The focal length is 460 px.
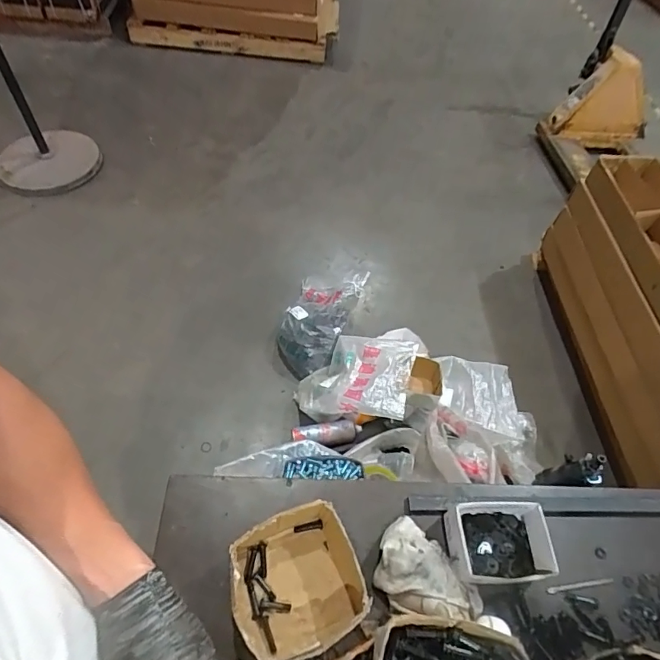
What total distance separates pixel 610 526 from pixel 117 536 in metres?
0.666

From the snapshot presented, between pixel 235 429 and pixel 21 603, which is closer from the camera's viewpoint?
pixel 21 603

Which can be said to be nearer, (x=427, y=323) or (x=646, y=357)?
(x=646, y=357)

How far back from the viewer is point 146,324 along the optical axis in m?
1.632

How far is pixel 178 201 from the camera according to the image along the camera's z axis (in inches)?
76.38

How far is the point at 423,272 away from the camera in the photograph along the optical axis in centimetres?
194.2

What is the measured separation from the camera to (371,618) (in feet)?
1.928

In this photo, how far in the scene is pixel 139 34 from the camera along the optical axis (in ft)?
6.816

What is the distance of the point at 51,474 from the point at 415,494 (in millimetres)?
486

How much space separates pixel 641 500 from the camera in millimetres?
713

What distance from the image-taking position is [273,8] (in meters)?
1.975

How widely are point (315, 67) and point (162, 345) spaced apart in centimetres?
152.1

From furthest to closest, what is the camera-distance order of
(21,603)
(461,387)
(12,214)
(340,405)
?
(12,214) → (461,387) → (340,405) → (21,603)

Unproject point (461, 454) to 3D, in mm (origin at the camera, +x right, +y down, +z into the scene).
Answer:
(254, 241, 908)

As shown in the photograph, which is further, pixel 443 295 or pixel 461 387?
pixel 443 295

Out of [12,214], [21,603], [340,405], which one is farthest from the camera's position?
[12,214]

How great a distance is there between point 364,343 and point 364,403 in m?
0.202

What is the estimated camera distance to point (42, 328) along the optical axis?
4.666ft

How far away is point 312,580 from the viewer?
23.74 inches

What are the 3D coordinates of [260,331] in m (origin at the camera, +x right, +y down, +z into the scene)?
(-0.251, 0.003, 1.660)

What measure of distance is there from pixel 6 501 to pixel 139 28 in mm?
2317

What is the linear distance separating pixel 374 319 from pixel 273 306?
14.58 inches

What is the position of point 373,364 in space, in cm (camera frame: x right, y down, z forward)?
(12.9, 10.2, 138.7)
